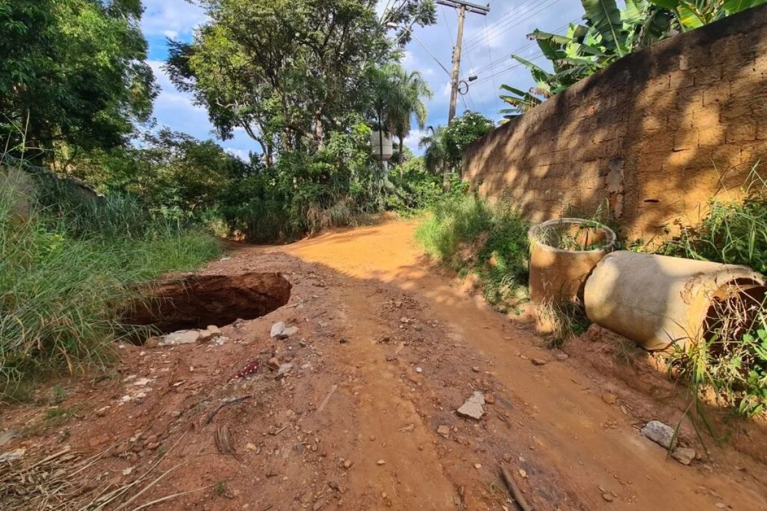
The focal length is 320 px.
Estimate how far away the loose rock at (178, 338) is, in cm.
318.9
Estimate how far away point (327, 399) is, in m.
2.252
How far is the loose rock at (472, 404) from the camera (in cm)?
219.3
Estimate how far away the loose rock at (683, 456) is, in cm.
186.6
